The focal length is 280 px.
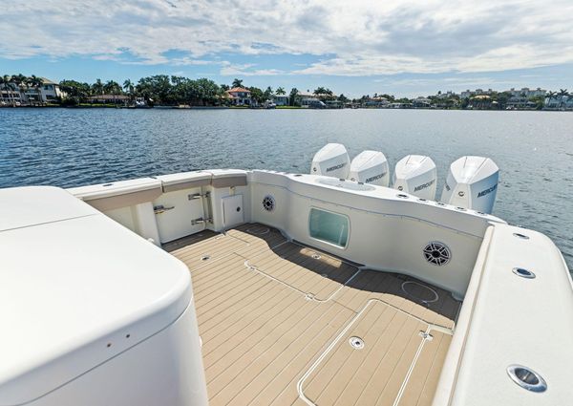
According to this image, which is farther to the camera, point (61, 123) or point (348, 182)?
point (61, 123)

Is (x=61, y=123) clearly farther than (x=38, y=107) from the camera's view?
No

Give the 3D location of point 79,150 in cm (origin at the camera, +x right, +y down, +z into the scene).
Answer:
(-1155, -293, 1558)

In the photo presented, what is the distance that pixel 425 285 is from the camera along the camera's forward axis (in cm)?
322

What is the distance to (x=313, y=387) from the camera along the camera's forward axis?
201 cm

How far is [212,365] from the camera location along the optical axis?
2.15 meters

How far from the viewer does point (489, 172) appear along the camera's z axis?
220 inches

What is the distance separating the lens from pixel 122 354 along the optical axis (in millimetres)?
793

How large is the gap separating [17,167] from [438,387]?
16.4 metres

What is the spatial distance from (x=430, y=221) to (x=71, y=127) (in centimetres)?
3182

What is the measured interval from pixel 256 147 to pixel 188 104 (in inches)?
2241

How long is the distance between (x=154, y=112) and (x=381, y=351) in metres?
61.1

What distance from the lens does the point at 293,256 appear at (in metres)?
3.73

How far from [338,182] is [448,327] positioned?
81.6 inches

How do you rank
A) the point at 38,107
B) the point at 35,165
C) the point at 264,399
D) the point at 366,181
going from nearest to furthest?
1. the point at 264,399
2. the point at 366,181
3. the point at 35,165
4. the point at 38,107

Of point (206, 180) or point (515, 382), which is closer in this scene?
point (515, 382)

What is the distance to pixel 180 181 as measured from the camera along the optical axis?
149 inches

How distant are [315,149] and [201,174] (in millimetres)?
15813

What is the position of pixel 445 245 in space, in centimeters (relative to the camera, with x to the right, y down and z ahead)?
(176, 46, 308)

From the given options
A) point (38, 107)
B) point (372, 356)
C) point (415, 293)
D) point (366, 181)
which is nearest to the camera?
point (372, 356)

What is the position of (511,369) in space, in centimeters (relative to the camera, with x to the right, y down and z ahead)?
(82, 61, 102)

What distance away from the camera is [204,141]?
20.5 metres

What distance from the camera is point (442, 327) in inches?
102
